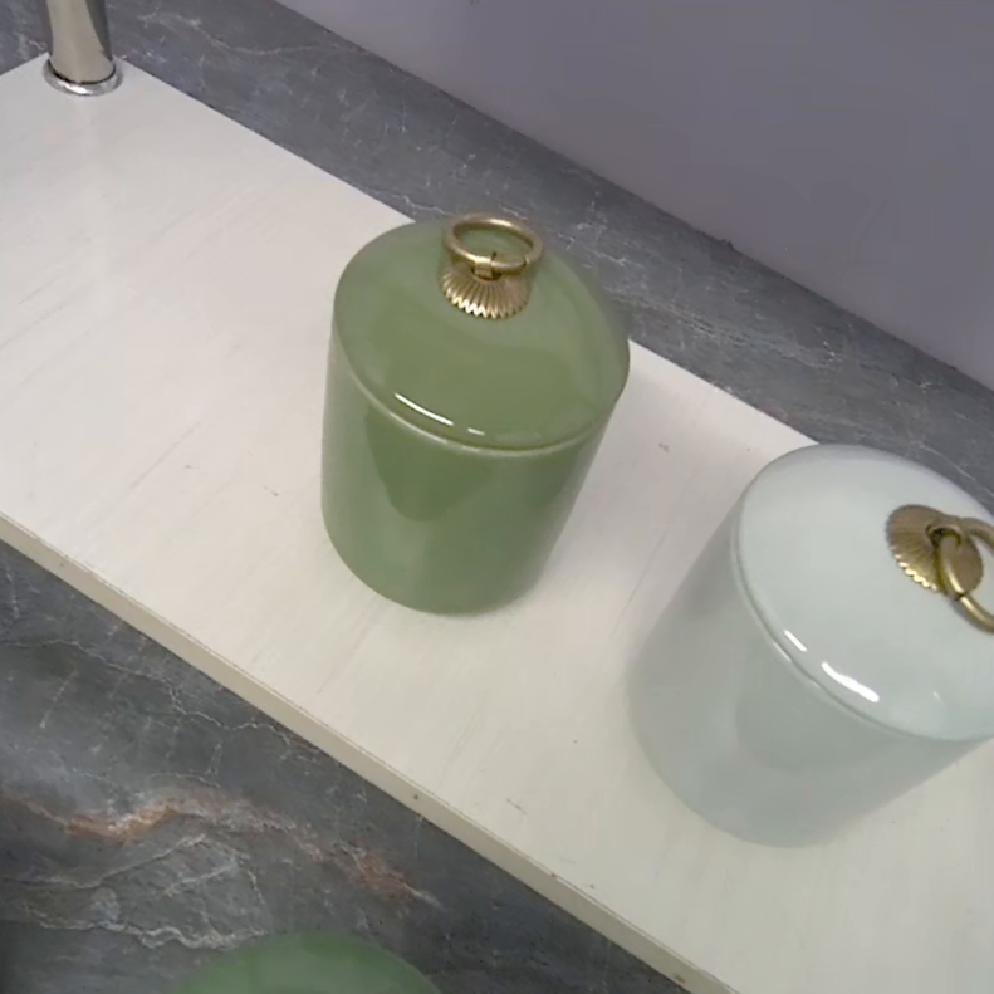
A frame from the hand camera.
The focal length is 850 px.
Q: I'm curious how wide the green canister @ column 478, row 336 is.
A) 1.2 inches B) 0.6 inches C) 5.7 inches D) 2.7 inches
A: D
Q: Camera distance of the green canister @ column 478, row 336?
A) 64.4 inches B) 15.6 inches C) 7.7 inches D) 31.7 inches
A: C
